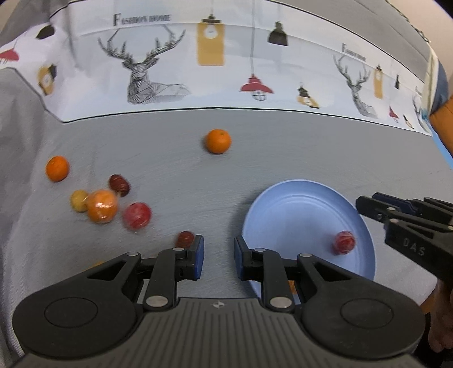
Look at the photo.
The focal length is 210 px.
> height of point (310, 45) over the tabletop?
12.5 centimetres
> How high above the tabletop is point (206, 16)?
14.5 centimetres
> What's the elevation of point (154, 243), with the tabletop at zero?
0.0 centimetres
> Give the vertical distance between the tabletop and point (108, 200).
3.2 centimetres
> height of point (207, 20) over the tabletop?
13.7 centimetres
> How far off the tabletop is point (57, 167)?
2.7 centimetres
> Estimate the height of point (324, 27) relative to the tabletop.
19.0 centimetres
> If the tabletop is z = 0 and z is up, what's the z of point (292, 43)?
11.7 centimetres
